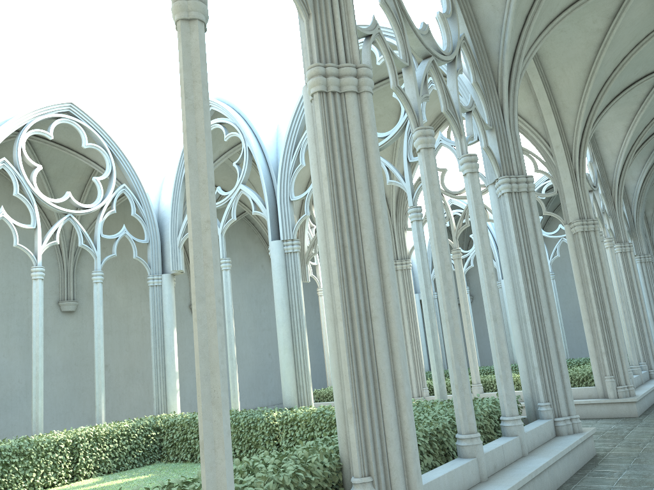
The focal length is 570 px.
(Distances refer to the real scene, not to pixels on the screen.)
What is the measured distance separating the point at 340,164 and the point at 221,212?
51.6 feet

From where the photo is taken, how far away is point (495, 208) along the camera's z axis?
8.65m

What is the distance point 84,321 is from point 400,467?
14.1m

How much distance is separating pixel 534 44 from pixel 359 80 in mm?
5754

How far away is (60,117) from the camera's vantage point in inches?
477

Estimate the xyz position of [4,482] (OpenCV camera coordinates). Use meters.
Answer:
(-5.09, 3.76, 8.96)

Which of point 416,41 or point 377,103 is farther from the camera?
point 377,103

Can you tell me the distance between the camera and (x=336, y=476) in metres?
4.40

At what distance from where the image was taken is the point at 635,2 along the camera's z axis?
10688 mm

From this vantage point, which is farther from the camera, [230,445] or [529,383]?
[529,383]

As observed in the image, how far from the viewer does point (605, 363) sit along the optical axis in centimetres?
1149

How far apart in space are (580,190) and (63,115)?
37.0 ft

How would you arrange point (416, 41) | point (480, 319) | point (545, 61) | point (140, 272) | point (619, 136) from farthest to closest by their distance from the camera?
point (480, 319), point (140, 272), point (619, 136), point (545, 61), point (416, 41)

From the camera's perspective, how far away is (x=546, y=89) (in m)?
12.1

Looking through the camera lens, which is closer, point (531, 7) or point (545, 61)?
point (531, 7)

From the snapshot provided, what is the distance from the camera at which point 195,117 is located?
11.3 ft

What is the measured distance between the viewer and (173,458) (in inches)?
429

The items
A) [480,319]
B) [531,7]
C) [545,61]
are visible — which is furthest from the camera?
[480,319]

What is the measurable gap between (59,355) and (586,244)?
13.5m

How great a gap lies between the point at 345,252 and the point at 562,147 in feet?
31.5

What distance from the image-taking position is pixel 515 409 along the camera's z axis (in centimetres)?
665

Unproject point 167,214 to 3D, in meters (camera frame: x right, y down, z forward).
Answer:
(-3.88, -0.74, 13.79)

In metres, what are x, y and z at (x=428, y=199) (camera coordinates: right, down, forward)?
(1.10, -0.49, 6.10)
